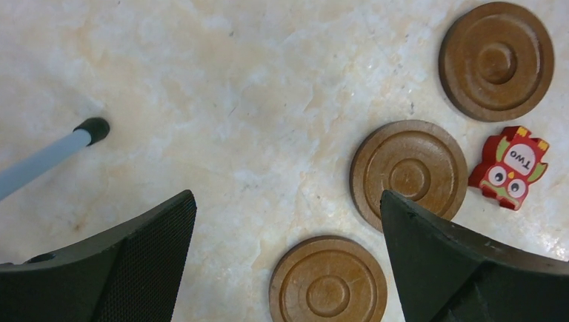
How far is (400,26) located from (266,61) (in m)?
0.128

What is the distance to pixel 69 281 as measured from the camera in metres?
0.063

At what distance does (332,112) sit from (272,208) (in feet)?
0.336

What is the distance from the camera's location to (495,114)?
0.961 feet

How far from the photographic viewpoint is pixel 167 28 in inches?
10.78

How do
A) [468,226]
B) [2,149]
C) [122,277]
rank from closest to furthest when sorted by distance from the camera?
[122,277], [2,149], [468,226]

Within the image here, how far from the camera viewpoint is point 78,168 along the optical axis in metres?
0.275

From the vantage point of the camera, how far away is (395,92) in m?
0.295

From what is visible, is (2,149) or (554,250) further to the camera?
(554,250)

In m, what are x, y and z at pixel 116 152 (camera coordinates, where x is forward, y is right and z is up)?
(0.277, -0.145, 0.007)

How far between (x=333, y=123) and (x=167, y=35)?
0.164 m

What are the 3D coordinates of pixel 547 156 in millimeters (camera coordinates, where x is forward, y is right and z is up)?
(312, 262, 4)

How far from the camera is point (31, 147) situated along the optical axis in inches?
10.65

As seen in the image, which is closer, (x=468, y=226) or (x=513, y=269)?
(x=513, y=269)

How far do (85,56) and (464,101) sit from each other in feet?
1.105

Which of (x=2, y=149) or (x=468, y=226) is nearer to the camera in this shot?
(x=2, y=149)

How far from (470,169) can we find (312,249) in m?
0.171

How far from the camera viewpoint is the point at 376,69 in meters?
0.292

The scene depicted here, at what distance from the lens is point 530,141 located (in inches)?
11.41

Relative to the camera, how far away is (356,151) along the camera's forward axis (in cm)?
29.5

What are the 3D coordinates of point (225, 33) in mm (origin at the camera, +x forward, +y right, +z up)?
(278, -52, 111)

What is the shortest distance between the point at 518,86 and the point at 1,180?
40.4 centimetres

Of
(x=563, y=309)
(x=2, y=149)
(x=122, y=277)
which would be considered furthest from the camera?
(x=2, y=149)
